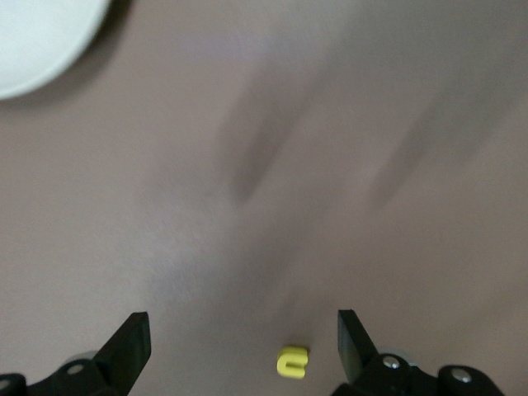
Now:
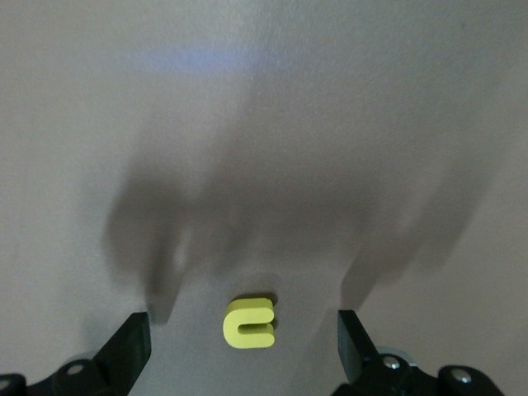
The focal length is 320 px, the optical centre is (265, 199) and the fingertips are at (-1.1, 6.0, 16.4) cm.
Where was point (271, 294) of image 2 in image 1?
[307, 346]
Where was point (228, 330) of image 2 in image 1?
[279, 365]
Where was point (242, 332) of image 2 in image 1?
[287, 367]
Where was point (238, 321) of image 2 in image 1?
[285, 360]
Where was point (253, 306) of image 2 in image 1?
[295, 352]
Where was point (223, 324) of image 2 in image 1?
[277, 361]
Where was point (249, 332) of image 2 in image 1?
[291, 368]
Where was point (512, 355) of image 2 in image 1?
out of view
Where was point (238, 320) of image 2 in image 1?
[285, 360]
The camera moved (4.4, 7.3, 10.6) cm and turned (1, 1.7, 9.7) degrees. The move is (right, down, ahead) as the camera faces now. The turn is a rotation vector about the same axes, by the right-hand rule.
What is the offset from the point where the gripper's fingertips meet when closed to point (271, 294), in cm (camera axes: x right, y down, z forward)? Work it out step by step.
Match in image 1: (307, 346)
Lens distortion: small
With the camera's turn undone = (307, 346) rotated by (-1, -1.7, -9.7) degrees = (322, 344)
Parallax in x = 322 - 271 = 51 px
Pixels from centre = 322 - 265 = 57 px
Depth = (focal length * move right - pixels from centre * move ahead) / parallax = (320 * 4.4 - 57 * 10.6) / 51 = (1408 - 604.2) / 51 = 803.8 / 51 = 15.8 cm
Right of the camera = (x - centre x) * depth / focal length = (271 - 265) * 15.8 / 320 = 0.3 cm
Down from the camera = (y - centre y) * depth / focal length = (294 - 199) * 15.8 / 320 = 4.7 cm
From the fingertips = (right, down, depth) - fingertips = (0.3, 4.7, 15.8) - (-1.1, 6.0, 16.4) = (1.4, -1.3, -0.6) cm
Would closing now pinch that exact spot? maybe
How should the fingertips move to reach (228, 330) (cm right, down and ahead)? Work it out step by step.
Match in image 1: (279, 365)
Lens distortion: small
With the camera's turn undone = (279, 365) rotated by (-1, -1.7, -9.7) degrees = (298, 368)
Parallax in x = 298 - 228 = 70 px
Pixels from centre = 298 - 265 = 33 px
Depth = (focal length * move right - pixels from centre * move ahead) / parallax = (320 * 4.4 - 33 * 10.6) / 70 = (1408 - 349.8) / 70 = 1058.2 / 70 = 15.1 cm
Right of the camera = (x - centre x) * depth / focal length = (228 - 265) * 15.1 / 320 = -1.7 cm
Down from the camera = (y - centre y) * depth / focal length = (330 - 199) * 15.1 / 320 = 6.2 cm
From the fingertips = (right, down, depth) - fingertips = (-1.7, 6.2, 15.1) - (-1.1, 6.0, 16.4) = (-0.6, 0.2, -1.3) cm
Would closing now pinch that exact spot? yes
